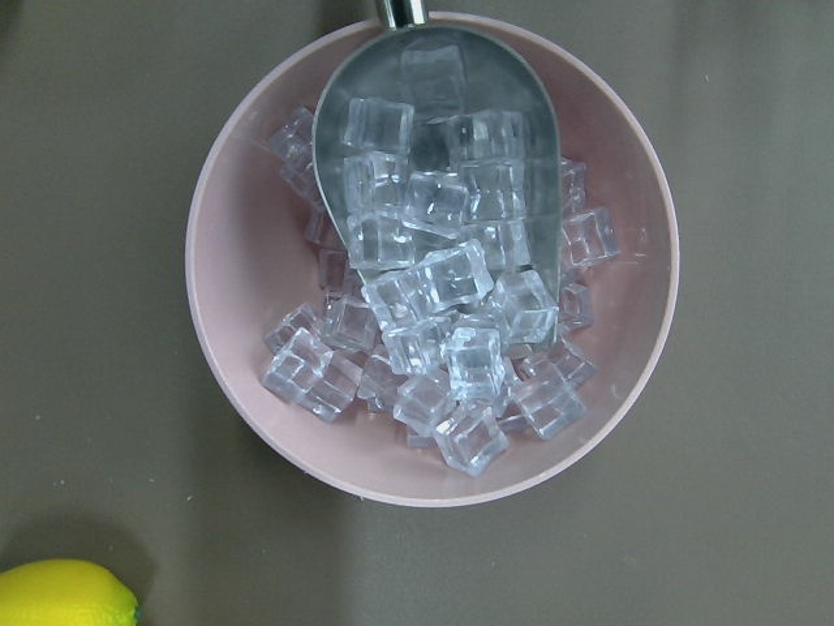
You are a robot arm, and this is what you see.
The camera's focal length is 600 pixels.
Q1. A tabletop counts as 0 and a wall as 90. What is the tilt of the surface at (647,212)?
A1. 77 deg

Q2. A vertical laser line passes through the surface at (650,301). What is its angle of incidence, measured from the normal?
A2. 77 deg

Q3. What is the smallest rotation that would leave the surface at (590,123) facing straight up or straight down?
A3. 76 deg

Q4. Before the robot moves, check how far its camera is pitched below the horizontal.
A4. 88 deg

